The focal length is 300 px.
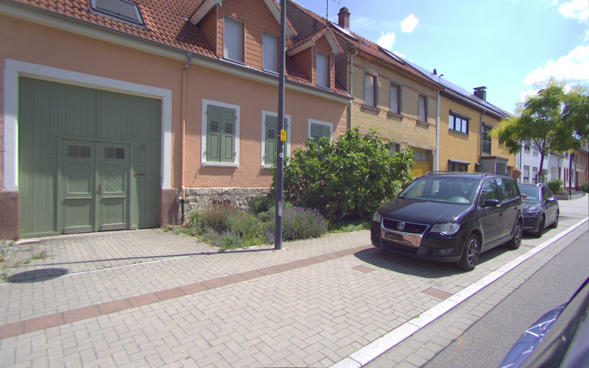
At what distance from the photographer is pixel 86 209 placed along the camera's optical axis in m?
7.39

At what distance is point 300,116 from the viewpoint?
11.4m

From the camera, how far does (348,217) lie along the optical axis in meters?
9.41

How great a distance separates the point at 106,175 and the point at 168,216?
180 cm

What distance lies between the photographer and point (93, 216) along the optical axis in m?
7.47

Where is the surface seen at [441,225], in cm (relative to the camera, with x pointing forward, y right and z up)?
(505, 250, -73)

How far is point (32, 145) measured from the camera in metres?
6.74

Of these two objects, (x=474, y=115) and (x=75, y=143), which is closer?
(x=75, y=143)

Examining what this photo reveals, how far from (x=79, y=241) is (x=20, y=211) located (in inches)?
57.7

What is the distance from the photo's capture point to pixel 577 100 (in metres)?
13.2

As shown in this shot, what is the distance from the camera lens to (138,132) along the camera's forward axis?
26.5 feet

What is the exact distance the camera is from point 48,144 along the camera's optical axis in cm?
692

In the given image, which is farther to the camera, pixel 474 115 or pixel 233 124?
pixel 474 115

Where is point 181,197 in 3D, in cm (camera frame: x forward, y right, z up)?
(855, -306, -45)

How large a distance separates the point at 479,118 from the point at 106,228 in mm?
24218

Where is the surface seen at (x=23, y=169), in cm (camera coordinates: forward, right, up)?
(663, -582, 24)

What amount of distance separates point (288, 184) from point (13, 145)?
6847mm

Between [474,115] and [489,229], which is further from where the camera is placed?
[474,115]

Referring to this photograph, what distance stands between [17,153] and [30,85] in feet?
4.88

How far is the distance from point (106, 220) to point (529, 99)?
18.1m

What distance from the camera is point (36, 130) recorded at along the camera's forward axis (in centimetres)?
678

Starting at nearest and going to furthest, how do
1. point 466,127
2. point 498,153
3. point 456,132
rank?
point 456,132 → point 466,127 → point 498,153

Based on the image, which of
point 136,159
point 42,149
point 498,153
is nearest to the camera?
point 42,149
